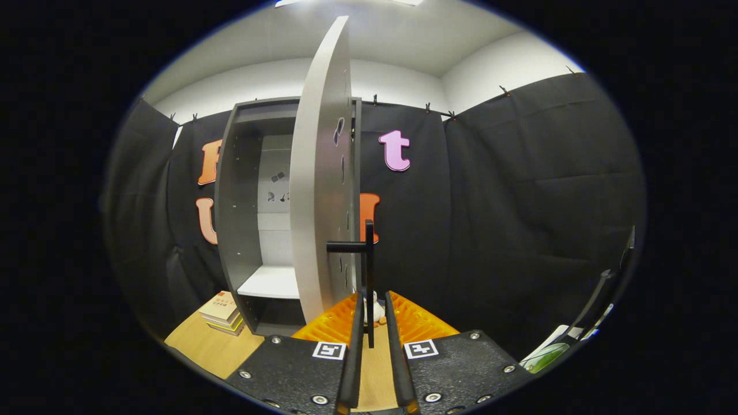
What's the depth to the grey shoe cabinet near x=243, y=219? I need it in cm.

Maybe 48.8 centimetres.

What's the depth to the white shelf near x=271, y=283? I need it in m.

Around 0.447 metres.

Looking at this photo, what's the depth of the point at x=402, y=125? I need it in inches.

Roughly 41.5 inches from the viewpoint.

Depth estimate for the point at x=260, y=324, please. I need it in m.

About 0.436 metres.

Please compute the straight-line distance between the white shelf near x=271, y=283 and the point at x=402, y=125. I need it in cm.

It's about 115.8 centimetres.

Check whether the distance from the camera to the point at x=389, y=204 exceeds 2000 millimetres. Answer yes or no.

no

